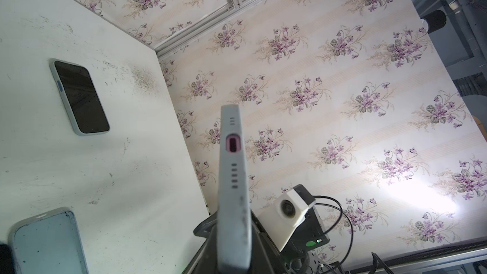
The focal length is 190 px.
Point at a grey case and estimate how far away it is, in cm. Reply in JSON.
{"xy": [232, 193], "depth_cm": 7.1}
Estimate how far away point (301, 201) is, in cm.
24.4
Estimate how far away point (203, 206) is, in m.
0.70
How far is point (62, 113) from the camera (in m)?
0.36
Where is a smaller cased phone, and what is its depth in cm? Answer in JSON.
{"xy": [81, 97], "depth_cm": 39.5}
